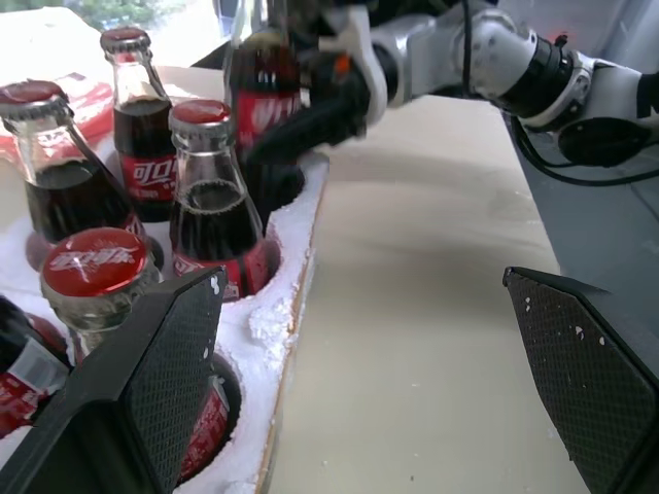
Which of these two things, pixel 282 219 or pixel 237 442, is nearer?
pixel 237 442

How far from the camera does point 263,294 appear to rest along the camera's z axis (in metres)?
0.216

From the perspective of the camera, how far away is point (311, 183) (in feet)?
0.921

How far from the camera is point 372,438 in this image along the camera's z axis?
0.821 ft

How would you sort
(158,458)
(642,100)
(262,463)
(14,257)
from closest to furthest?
(158,458), (262,463), (14,257), (642,100)

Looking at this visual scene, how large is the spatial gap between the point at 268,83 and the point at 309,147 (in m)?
0.046

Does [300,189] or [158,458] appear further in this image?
[300,189]

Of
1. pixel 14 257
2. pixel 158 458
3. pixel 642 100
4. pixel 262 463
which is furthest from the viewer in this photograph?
pixel 642 100

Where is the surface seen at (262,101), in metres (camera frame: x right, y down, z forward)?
(-0.040, -0.088, 0.240)

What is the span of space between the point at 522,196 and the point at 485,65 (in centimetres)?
19.1

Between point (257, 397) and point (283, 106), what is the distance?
0.167 m

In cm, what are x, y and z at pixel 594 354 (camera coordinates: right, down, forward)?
(4.6, 1.8, 6.9)

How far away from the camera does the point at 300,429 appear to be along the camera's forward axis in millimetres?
250

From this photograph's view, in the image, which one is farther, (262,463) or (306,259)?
(306,259)

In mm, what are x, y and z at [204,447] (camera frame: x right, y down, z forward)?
(-49, 78, 158)

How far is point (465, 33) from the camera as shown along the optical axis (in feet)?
0.953

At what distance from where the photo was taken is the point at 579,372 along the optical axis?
7.3 cm

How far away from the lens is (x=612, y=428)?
0.065 m

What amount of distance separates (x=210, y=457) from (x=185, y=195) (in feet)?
0.375

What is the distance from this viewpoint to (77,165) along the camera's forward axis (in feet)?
0.657

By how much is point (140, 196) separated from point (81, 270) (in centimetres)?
18.7

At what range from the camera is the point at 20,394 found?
16.3 centimetres

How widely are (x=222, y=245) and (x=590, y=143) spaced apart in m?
0.319
